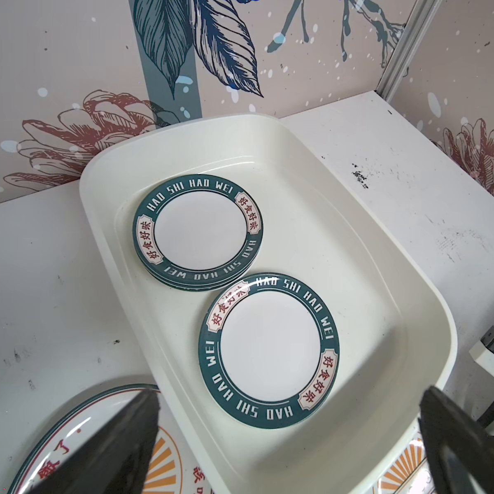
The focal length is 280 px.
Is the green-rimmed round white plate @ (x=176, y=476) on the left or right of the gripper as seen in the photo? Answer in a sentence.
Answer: I'm going with left.
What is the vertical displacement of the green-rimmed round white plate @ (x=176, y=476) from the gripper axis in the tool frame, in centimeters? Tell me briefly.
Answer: Should be 24 cm down.
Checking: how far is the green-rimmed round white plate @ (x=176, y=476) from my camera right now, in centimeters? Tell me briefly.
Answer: 28 cm, roughly.
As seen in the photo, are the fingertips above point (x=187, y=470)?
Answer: Yes.
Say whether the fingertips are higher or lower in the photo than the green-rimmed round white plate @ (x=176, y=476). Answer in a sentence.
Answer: The fingertips are higher in the photo.
